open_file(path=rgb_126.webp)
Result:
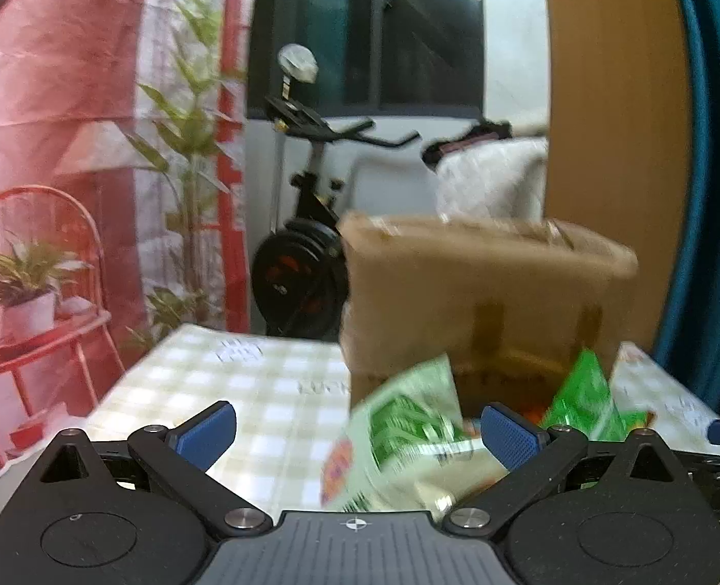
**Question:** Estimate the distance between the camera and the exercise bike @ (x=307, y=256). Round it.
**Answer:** The range from the camera to the exercise bike @ (x=307, y=256) is 137 centimeters.

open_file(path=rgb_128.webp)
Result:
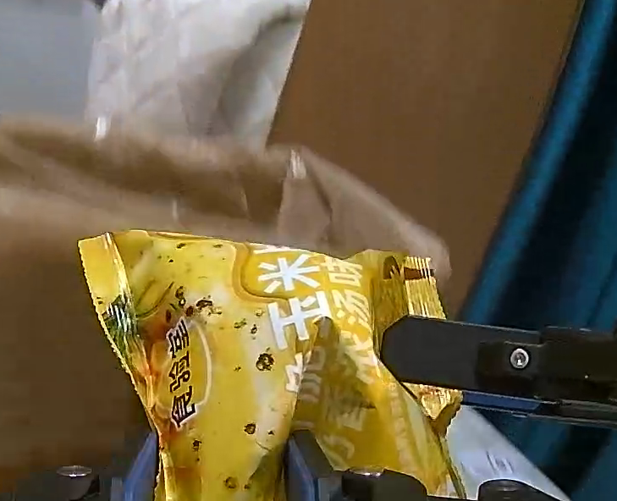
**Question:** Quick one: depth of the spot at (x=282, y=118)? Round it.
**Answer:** The spot at (x=282, y=118) is at a depth of 74 centimeters.

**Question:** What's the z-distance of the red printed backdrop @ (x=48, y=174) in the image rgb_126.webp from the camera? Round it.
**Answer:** The z-distance from the camera to the red printed backdrop @ (x=48, y=174) in the image rgb_126.webp is 60 centimeters.

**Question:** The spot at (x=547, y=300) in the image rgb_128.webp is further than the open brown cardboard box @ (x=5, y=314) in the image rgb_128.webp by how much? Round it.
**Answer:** From the viewpoint, the spot at (x=547, y=300) in the image rgb_128.webp is farther than the open brown cardboard box @ (x=5, y=314) in the image rgb_128.webp by approximately 53 centimeters.

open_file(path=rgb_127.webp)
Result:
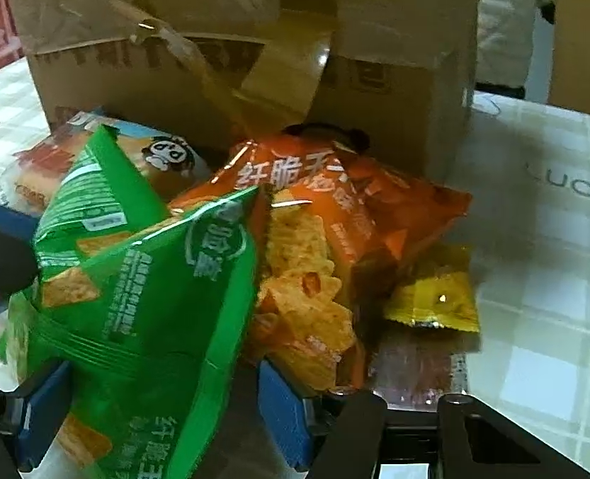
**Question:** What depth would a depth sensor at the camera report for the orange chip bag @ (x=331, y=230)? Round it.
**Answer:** Measured from the camera, the orange chip bag @ (x=331, y=230) is 21 centimeters away.

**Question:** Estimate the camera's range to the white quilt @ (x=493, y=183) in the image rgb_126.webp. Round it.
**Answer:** The range from the camera to the white quilt @ (x=493, y=183) in the image rgb_126.webp is 86 centimeters.

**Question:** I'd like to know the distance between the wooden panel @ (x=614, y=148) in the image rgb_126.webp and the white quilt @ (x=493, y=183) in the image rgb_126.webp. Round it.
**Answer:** A string stretched from the wooden panel @ (x=614, y=148) in the image rgb_126.webp to the white quilt @ (x=493, y=183) in the image rgb_126.webp would measure 32 centimeters.

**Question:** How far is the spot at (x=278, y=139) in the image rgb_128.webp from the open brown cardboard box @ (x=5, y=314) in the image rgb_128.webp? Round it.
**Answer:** Taking depth into account, the spot at (x=278, y=139) in the image rgb_128.webp and the open brown cardboard box @ (x=5, y=314) in the image rgb_128.webp are 54 centimeters apart.

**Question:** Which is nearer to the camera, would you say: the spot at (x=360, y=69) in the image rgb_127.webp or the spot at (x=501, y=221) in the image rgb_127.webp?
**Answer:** Weighing the spot at (x=360, y=69) in the image rgb_127.webp against the spot at (x=501, y=221) in the image rgb_127.webp for camera distance, the nearer is the spot at (x=360, y=69) in the image rgb_127.webp.

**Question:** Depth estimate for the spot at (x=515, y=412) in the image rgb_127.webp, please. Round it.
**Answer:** The distance from the camera to the spot at (x=515, y=412) in the image rgb_127.webp comes out to 21 centimeters.

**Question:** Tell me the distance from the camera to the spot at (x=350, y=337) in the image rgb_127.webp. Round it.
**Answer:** Relative to the camera, the spot at (x=350, y=337) in the image rgb_127.webp sits at a depth of 20 centimeters.

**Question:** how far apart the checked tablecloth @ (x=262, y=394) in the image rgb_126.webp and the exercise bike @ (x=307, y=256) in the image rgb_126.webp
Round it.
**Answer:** The distance separating the checked tablecloth @ (x=262, y=394) in the image rgb_126.webp and the exercise bike @ (x=307, y=256) in the image rgb_126.webp is roughly 95 centimeters.

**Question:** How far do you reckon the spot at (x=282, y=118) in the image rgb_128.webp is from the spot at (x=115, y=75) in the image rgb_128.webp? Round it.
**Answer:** Taking depth into account, the spot at (x=282, y=118) in the image rgb_128.webp and the spot at (x=115, y=75) in the image rgb_128.webp are 30 centimeters apart.

